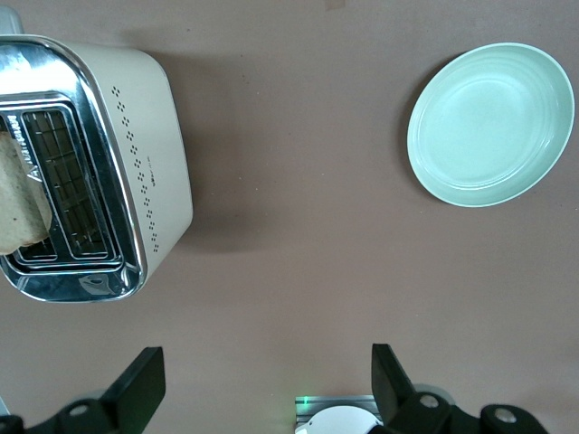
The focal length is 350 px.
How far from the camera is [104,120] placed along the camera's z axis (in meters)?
0.29

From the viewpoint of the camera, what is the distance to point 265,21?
1.359 feet

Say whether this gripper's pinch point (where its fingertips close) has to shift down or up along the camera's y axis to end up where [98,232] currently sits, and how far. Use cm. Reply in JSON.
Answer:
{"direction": "up", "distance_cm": 5.0}

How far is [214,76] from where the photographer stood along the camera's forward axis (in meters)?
0.44

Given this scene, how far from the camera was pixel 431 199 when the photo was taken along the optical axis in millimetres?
494

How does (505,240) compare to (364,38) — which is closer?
(364,38)

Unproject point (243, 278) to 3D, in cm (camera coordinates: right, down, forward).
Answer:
(-7.8, 9.1, 55.9)

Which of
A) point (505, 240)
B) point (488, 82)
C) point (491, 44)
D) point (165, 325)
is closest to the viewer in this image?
point (491, 44)

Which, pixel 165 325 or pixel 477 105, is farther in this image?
pixel 165 325

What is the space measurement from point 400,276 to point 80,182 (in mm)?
447

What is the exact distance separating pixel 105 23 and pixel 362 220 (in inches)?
16.40

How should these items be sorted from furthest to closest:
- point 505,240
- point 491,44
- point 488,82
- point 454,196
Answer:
point 505,240
point 454,196
point 488,82
point 491,44

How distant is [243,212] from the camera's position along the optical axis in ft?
1.68

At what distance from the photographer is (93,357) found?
64.1 centimetres

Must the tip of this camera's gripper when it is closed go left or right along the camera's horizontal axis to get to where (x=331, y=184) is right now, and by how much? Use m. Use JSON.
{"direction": "right", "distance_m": 0.065}

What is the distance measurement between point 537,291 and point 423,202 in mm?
248

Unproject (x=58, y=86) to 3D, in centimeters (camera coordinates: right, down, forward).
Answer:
(-18.7, -10.8, 27.8)

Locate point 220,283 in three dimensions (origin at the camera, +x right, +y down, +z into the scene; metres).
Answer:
(-0.116, 0.101, 0.565)

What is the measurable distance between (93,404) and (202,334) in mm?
531

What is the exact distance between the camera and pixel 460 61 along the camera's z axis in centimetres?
40.9

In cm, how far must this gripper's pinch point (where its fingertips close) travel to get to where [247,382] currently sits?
54.9

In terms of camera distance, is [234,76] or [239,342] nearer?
[234,76]

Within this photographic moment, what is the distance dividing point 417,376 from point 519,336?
18.4 centimetres

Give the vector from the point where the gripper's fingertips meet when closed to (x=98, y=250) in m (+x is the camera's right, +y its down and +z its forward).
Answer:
(-0.183, -0.033, 0.183)

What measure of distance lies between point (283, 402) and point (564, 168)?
0.60 meters

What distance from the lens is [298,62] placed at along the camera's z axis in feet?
1.42

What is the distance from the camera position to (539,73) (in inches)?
16.30
